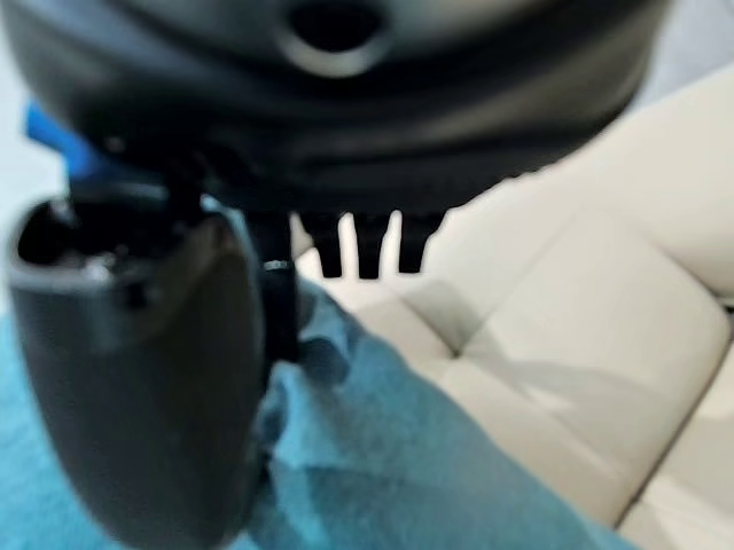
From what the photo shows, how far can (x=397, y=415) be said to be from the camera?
4.54 inches

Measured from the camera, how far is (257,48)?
4.5cm

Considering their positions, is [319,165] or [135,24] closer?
[135,24]

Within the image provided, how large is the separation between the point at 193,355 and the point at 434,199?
0.063 metres

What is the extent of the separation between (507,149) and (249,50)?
0.151 ft

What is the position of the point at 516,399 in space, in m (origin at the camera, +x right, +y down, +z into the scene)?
(0.149, 0.112, 0.341)

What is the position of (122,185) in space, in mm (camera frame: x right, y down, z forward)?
(-46, -19, 65)

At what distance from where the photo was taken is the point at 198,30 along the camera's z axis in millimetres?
42

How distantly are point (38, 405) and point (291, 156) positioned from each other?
73mm

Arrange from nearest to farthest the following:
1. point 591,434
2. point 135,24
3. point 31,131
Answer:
point 135,24
point 31,131
point 591,434

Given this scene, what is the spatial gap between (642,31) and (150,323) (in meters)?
0.093

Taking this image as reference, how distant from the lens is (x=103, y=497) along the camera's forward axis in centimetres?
7.8

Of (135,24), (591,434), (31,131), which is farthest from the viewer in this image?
(591,434)

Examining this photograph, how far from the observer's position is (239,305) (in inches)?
3.30

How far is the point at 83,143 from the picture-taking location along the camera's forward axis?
0.060m

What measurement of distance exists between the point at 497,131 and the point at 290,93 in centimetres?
3.5

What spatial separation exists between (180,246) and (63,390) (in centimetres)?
3.7

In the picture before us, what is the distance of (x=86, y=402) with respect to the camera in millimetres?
69

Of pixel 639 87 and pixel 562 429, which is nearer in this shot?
pixel 639 87

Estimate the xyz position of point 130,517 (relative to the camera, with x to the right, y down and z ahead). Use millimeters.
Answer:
(-55, 55, 81)

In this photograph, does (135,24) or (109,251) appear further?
(109,251)

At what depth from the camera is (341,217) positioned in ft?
0.355

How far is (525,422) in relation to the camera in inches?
13.02
